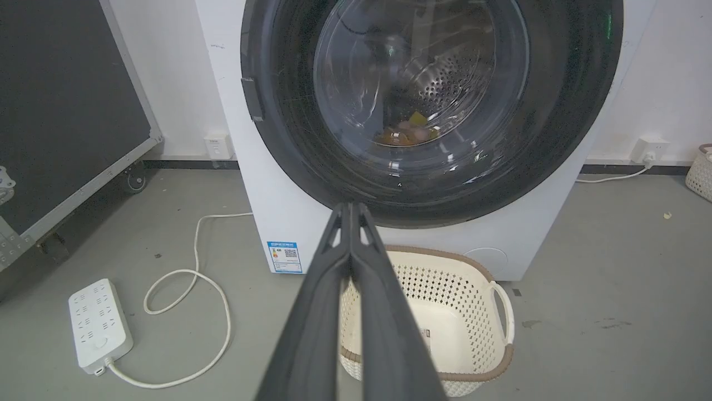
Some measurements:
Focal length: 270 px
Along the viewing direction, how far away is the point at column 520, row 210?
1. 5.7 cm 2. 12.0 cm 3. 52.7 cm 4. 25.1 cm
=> 3
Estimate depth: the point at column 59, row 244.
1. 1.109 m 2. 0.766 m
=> 2
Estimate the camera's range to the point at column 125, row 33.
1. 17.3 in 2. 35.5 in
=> 2
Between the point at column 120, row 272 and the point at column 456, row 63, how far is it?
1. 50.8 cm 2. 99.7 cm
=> 2
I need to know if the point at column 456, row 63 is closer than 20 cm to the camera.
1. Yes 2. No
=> 2
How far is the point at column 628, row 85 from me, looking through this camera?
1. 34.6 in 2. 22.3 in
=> 1
